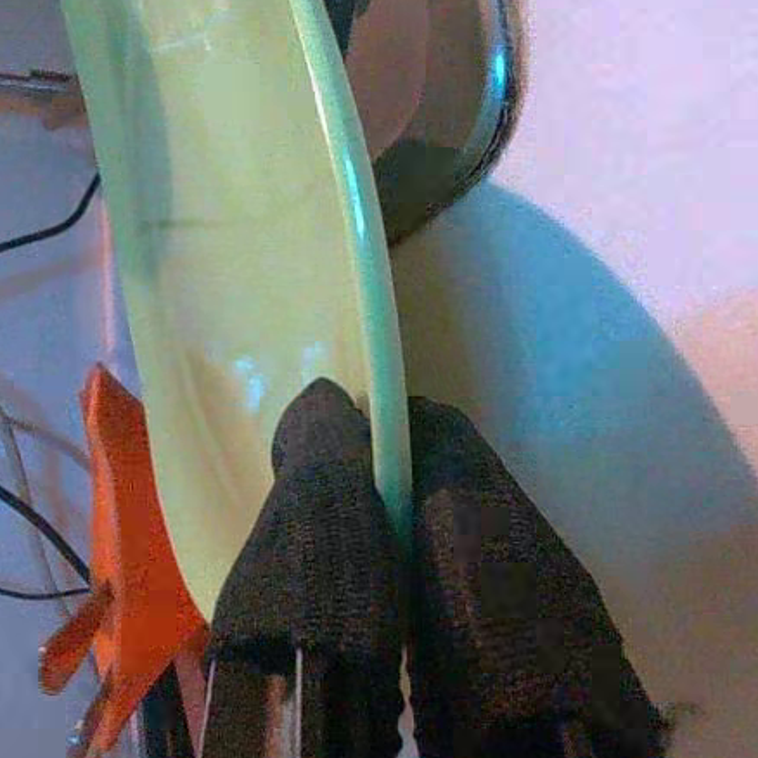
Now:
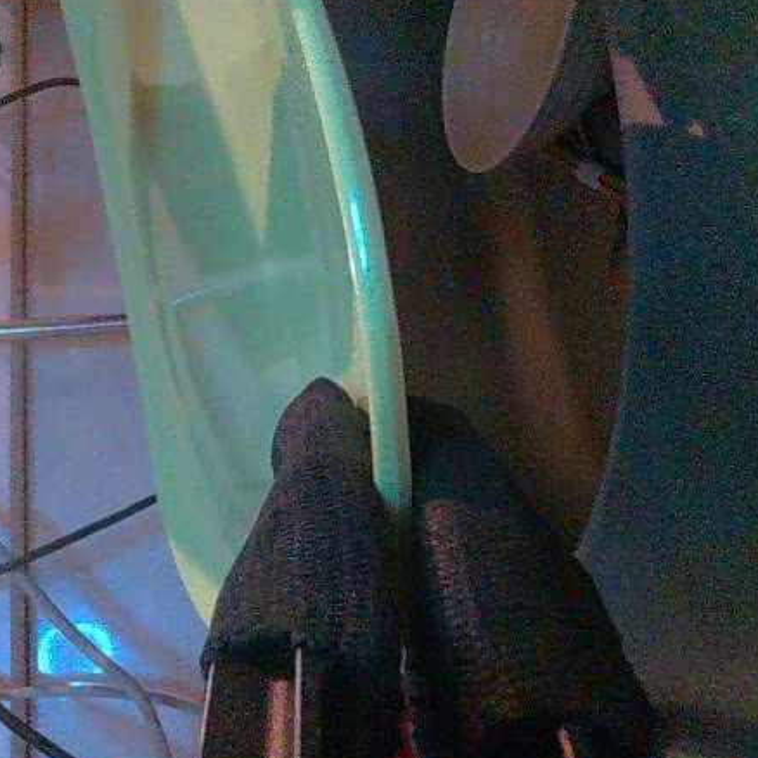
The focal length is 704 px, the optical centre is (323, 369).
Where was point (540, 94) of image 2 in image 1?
out of view
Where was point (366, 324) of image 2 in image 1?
moved
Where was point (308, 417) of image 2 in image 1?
on the gripper
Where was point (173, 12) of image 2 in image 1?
out of view
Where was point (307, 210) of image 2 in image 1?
out of view
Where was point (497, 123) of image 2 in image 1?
out of view
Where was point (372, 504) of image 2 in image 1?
on the gripper
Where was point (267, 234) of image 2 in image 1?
out of view
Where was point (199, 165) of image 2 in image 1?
out of view
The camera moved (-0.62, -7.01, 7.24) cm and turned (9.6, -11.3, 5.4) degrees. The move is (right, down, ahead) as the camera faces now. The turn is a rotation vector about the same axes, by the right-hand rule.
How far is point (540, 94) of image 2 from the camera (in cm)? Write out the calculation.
In image 1: out of view, so can't triangulate
Depth ~ 37.6 cm
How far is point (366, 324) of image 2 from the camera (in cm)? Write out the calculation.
In image 1: it moved, so can't triangulate
Depth ~ 7.4 cm
